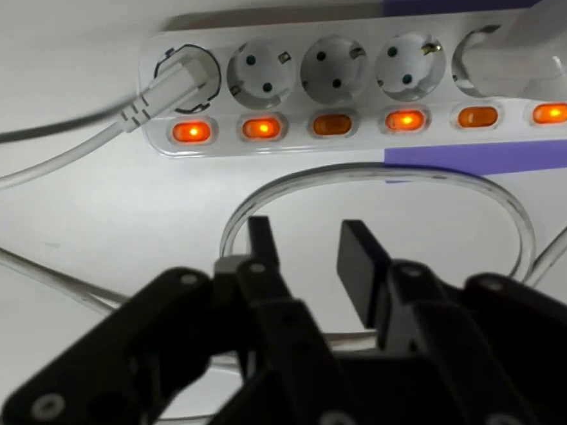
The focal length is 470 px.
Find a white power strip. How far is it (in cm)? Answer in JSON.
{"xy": [278, 57], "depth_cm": 28.2}
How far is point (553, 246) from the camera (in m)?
0.34
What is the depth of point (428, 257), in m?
0.34
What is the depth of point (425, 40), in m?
0.27
